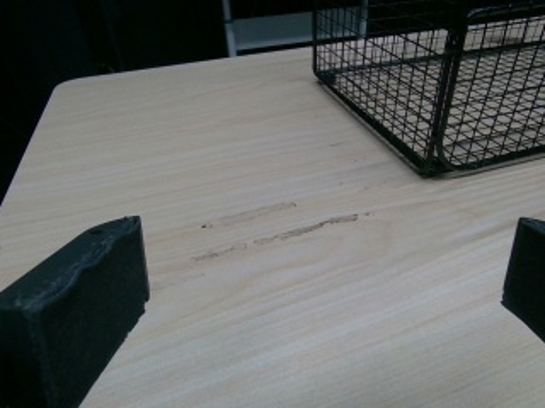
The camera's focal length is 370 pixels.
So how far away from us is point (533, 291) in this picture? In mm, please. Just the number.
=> 69
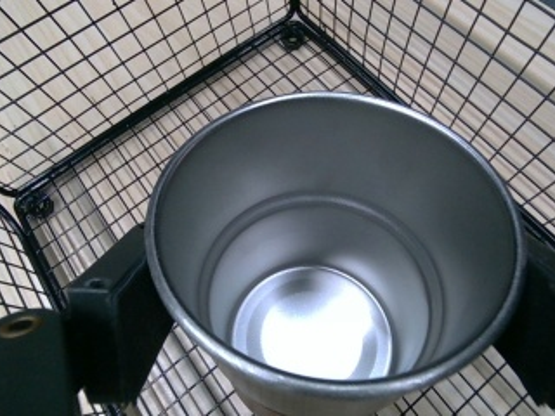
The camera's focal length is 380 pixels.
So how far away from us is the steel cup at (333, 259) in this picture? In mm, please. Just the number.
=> 132
